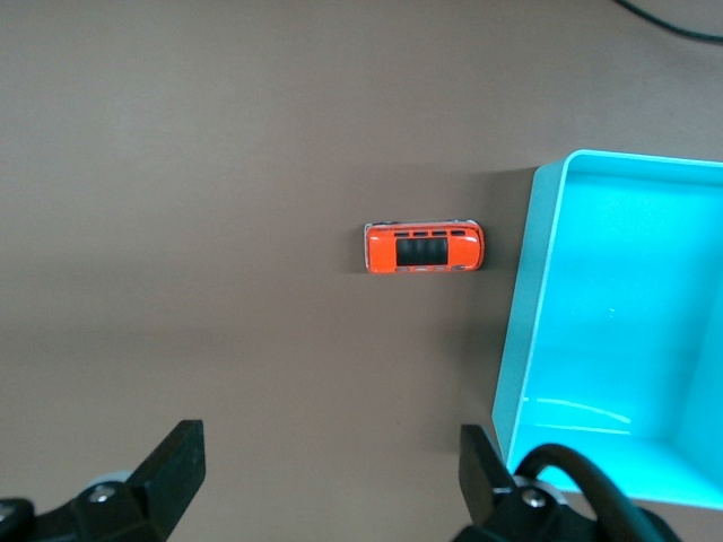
Query: Sideways distance, fingertips to the blue box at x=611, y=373?
Result: right: 11.6 in
Query: Distance of the blue box from the lens?
Result: 19.4 in
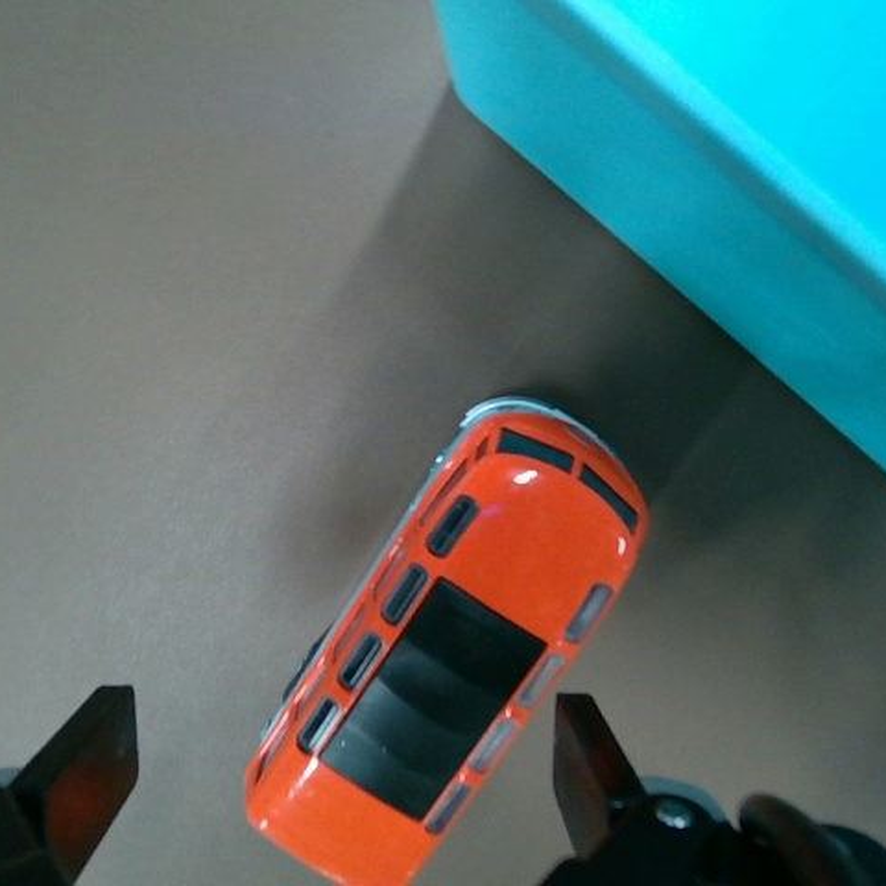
Query: Sideways distance, fingertips to the blue box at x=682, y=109?
Result: right: 1.8 in
Query: Distance of the blue box from the lens?
Result: 3.6 in
